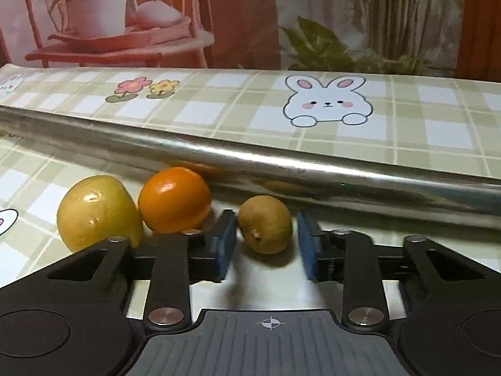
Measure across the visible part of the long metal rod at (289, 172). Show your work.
Actual size ≈ 2.5 cm
Edge pixels: (286, 197), (293, 151)
Size in pixels = √((293 - 286)² + (197 - 151)²) = 47 px
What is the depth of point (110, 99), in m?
0.313
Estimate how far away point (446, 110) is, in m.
0.246
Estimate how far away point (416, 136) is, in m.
0.223
